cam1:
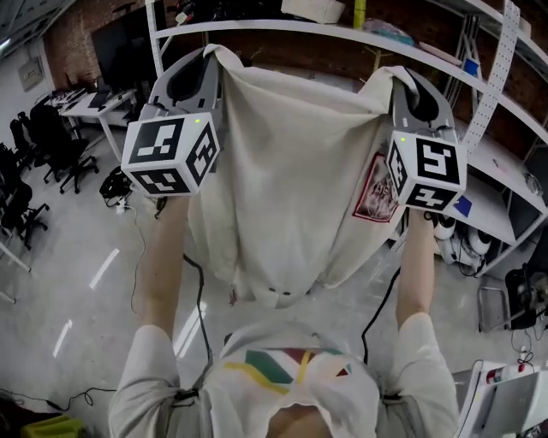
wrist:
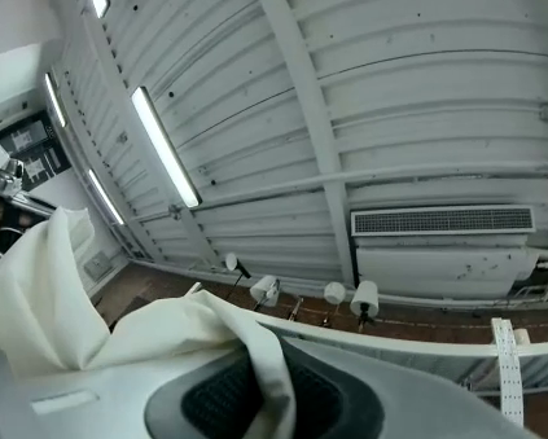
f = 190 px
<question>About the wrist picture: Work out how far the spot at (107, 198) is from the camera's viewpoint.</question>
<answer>It's roughly 2.88 metres from the lens.</answer>
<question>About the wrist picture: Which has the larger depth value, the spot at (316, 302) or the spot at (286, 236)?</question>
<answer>The spot at (286, 236) is further.</answer>
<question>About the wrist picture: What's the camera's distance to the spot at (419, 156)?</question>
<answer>Its depth is about 1.11 metres.</answer>
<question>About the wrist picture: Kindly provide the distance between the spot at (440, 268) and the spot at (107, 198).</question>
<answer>Close to 4.56 metres.</answer>
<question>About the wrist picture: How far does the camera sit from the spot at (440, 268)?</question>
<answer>The camera is 1.08 metres from the spot at (440, 268).</answer>
